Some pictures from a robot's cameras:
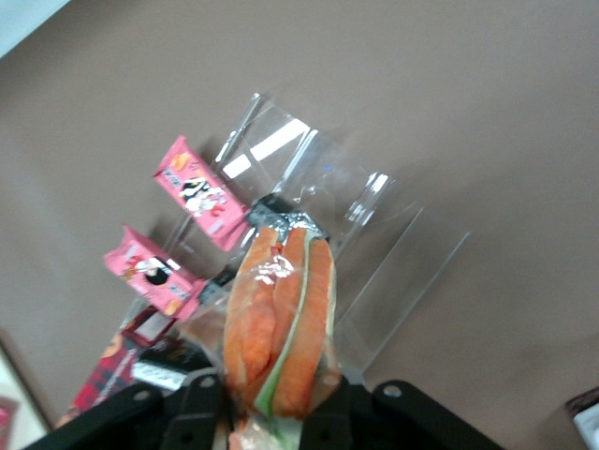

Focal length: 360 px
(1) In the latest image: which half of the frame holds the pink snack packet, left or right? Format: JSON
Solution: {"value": "left"}
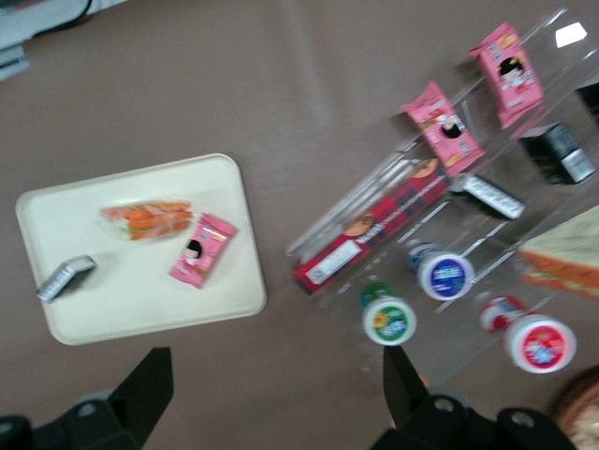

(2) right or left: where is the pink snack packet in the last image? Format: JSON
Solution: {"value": "right"}
